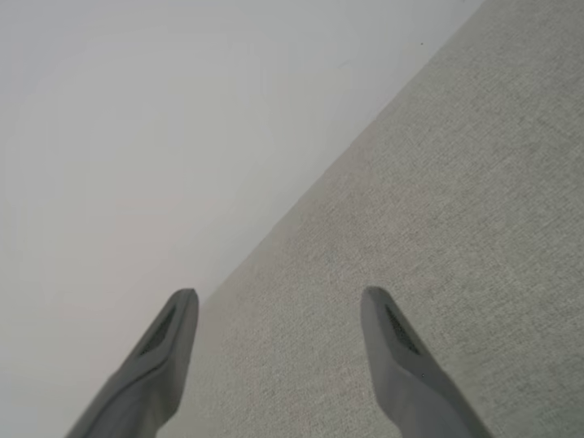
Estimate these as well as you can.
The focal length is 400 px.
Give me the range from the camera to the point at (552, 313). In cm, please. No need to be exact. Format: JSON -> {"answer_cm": 17}
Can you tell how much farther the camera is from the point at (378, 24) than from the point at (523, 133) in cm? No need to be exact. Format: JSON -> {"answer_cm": 28}
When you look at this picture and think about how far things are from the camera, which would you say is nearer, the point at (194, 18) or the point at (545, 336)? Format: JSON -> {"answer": "point at (545, 336)"}
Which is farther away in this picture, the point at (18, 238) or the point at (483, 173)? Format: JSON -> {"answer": "point at (18, 238)"}
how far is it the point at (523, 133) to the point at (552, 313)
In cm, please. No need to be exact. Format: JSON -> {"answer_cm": 10}
